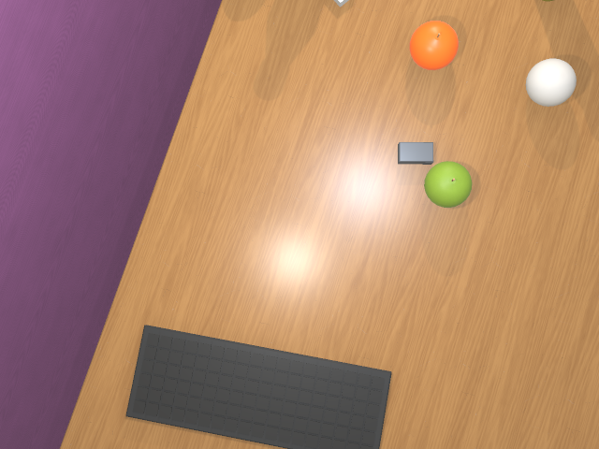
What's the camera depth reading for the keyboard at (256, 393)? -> 90 cm
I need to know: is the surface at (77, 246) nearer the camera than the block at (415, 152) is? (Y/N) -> N
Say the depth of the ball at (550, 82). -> 89 cm
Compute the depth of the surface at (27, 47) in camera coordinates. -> 87 cm
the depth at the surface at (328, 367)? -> 90 cm
